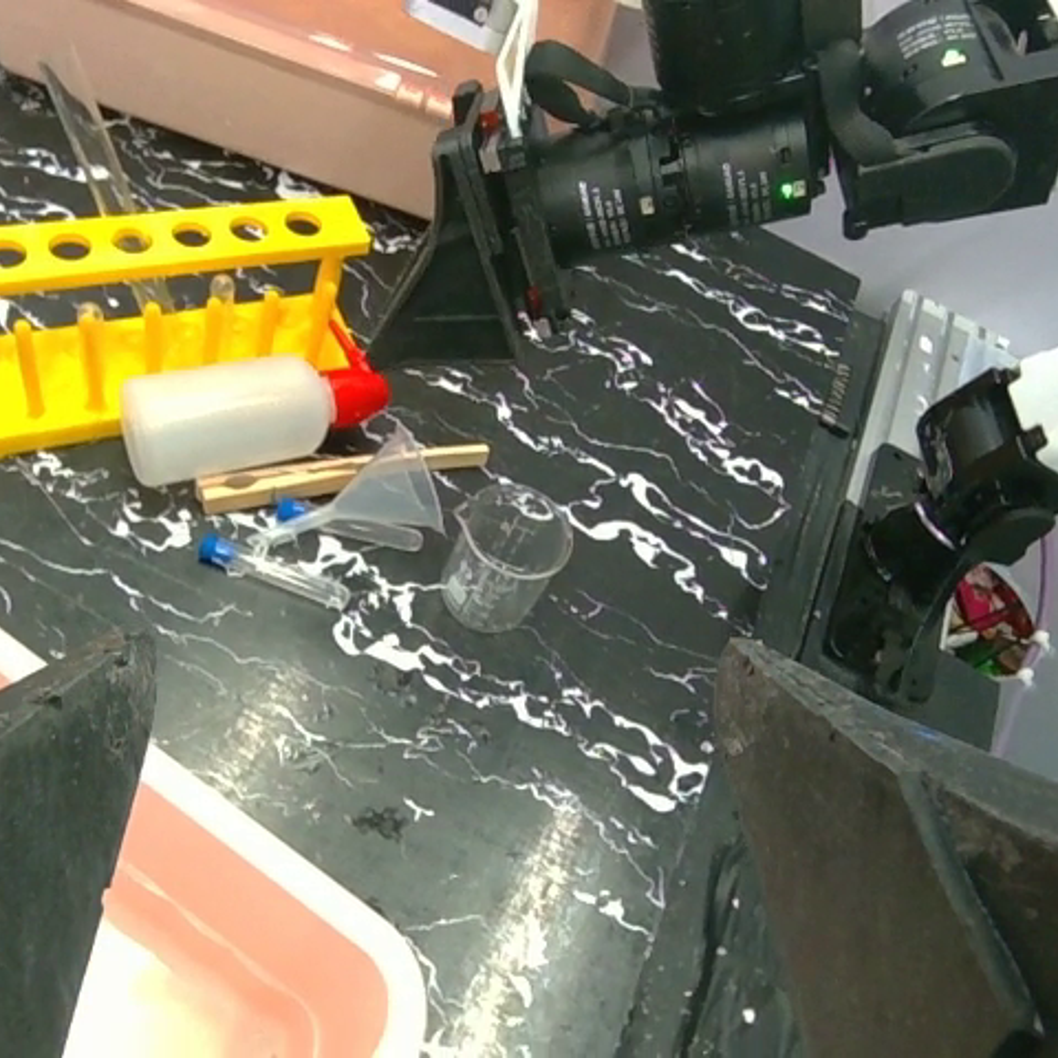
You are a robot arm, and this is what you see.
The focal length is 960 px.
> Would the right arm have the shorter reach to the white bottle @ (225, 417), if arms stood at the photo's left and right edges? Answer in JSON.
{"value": "no"}
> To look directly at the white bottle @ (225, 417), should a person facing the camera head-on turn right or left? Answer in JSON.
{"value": "right"}
